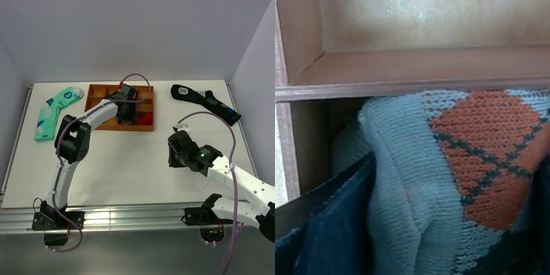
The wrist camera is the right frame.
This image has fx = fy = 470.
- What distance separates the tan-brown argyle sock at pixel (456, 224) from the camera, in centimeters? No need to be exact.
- I'd estimate 12cm.
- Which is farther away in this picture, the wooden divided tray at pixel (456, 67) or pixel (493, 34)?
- Pixel (493, 34) is more distant.
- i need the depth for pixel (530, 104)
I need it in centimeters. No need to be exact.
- Looks like 11cm.
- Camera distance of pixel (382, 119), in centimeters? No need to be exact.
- The camera is 12cm from pixel (382, 119).
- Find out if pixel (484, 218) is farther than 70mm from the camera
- Yes.
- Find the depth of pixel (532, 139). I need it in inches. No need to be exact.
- It's roughly 5in from the lens.
